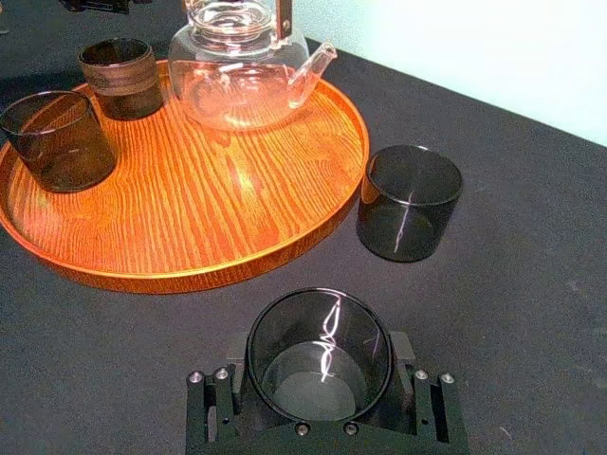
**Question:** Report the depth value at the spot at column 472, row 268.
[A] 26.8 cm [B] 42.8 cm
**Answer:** A

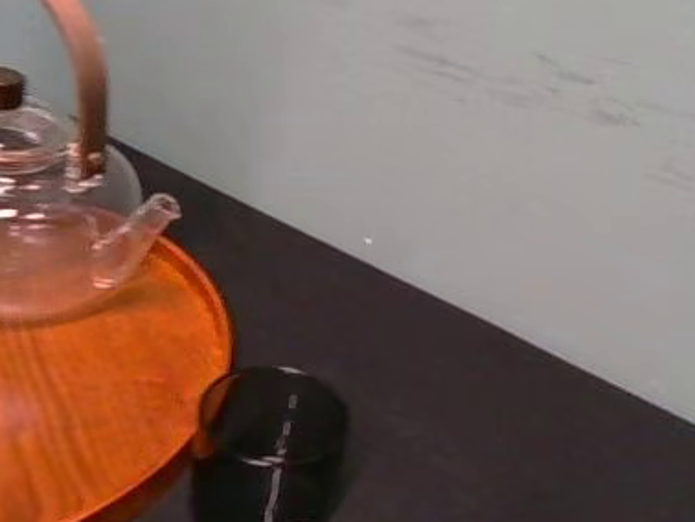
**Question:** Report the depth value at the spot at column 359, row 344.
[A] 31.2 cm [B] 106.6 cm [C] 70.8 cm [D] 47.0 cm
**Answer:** D

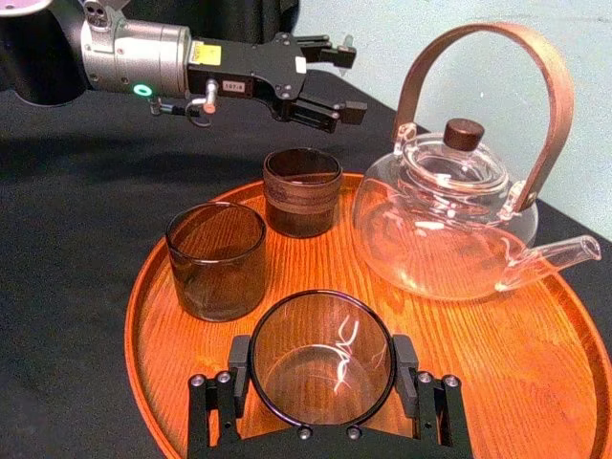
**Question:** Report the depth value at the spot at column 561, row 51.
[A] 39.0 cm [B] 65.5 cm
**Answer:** A

